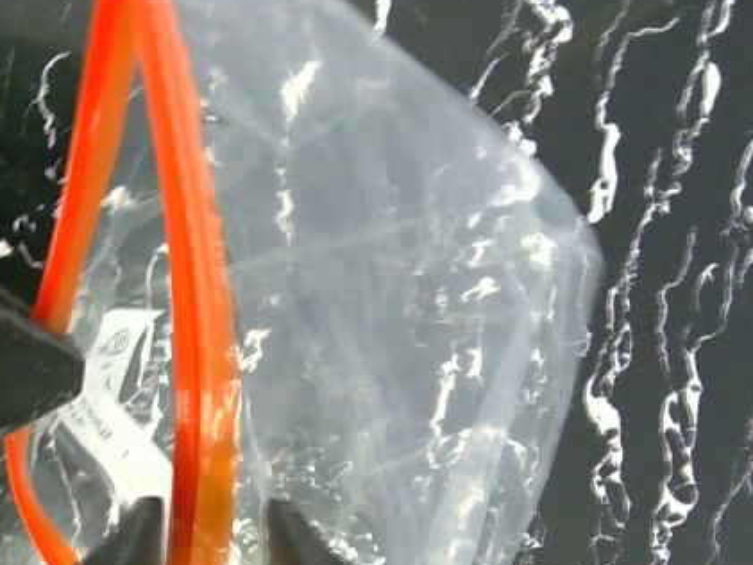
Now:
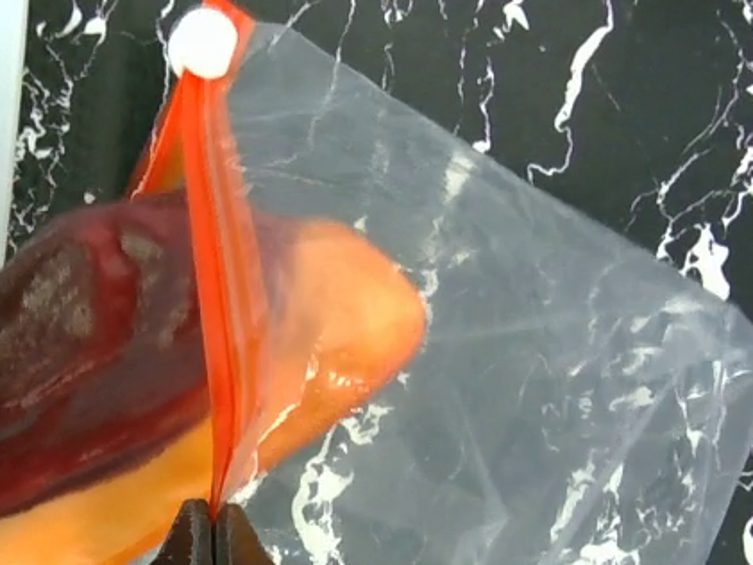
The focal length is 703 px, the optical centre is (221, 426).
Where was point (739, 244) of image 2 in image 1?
[543, 138]
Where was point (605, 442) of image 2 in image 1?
[463, 332]
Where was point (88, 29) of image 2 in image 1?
out of view
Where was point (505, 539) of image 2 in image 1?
[393, 437]
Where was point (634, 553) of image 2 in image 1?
[503, 430]
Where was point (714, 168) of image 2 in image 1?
[512, 72]
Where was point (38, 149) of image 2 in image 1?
out of view
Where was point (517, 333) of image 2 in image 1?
[372, 241]
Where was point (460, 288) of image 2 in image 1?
[314, 205]
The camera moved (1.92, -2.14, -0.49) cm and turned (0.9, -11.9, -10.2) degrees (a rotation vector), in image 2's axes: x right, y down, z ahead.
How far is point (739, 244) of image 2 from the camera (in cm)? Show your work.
Match in image 1: (543, 138)
Lens distortion: too large to triangulate
Estimated depth ~ 32.1 cm
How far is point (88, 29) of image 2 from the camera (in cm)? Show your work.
Match in image 1: out of view, so can't triangulate
Estimated depth ~ 30.5 cm
